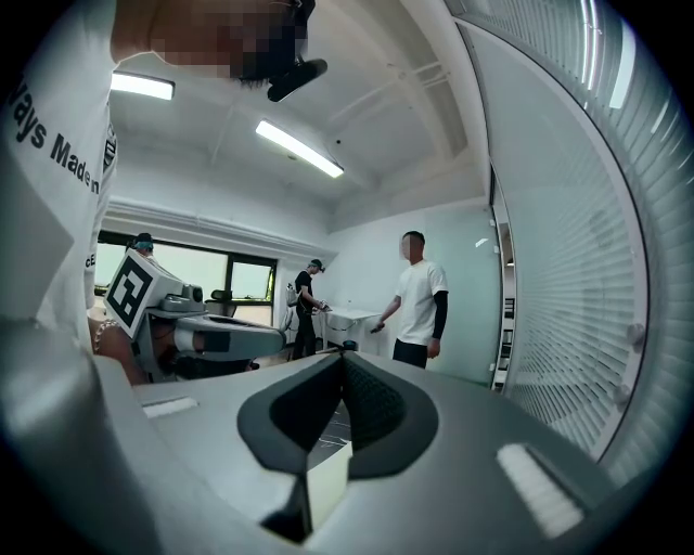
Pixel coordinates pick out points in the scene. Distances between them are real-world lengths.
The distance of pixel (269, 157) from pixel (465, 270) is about 315 centimeters.
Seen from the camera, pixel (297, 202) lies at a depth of 291 centimeters.
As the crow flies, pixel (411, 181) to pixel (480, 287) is 186 centimeters.
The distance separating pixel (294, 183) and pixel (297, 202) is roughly 36 centimeters.
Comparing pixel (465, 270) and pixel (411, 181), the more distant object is pixel (411, 181).
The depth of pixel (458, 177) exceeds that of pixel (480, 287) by 32 centimeters.
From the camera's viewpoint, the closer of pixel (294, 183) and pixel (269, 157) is pixel (269, 157).
